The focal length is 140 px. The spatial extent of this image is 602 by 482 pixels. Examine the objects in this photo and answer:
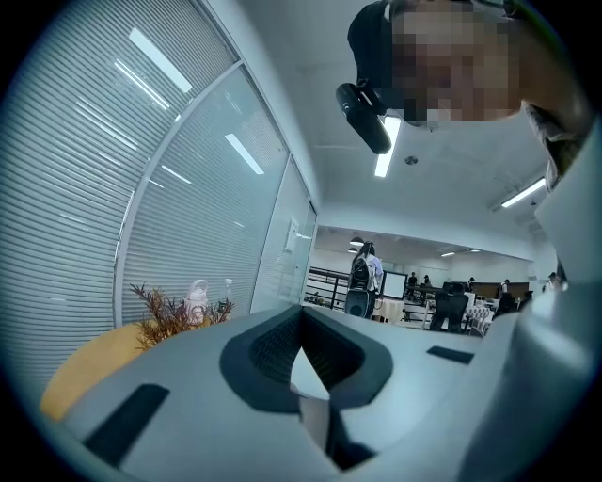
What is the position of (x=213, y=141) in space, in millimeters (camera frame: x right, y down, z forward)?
(-507, -565, 644)

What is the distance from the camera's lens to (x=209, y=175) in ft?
2.254

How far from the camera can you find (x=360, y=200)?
3383mm

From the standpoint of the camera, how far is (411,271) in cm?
468.2

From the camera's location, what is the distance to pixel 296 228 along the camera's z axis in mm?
2137

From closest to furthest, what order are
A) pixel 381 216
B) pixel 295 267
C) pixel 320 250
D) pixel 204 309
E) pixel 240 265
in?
pixel 204 309 → pixel 240 265 → pixel 295 267 → pixel 381 216 → pixel 320 250

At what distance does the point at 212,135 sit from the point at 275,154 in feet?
2.411

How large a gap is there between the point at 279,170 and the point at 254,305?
1436mm

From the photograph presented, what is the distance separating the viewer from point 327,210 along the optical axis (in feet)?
11.626

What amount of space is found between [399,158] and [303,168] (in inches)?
88.26

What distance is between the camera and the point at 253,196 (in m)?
1.099

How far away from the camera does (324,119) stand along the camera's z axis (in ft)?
6.747

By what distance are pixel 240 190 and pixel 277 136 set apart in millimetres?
771

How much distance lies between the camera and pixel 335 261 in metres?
5.029

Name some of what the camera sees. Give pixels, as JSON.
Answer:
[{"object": "thin white lip", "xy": [316, 414]}]

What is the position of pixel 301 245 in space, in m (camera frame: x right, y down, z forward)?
(0.007, 0.104, 2.505)

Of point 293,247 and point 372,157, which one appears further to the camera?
point 372,157

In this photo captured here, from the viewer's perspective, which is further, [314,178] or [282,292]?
[314,178]
